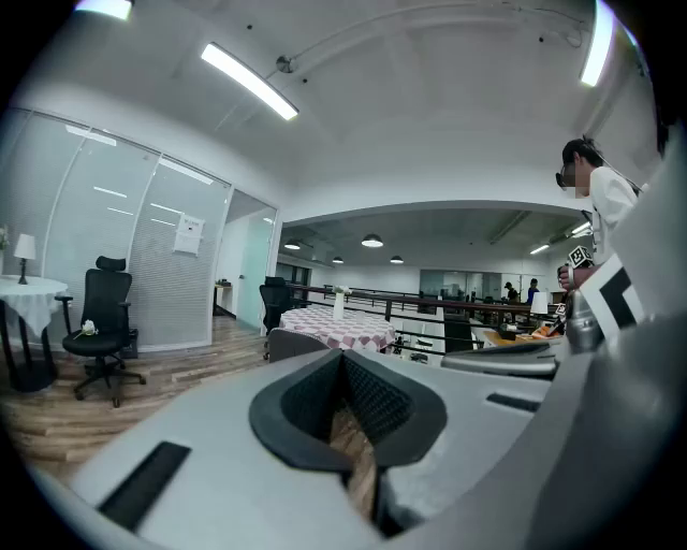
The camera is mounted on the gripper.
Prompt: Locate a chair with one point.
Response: [293, 344]

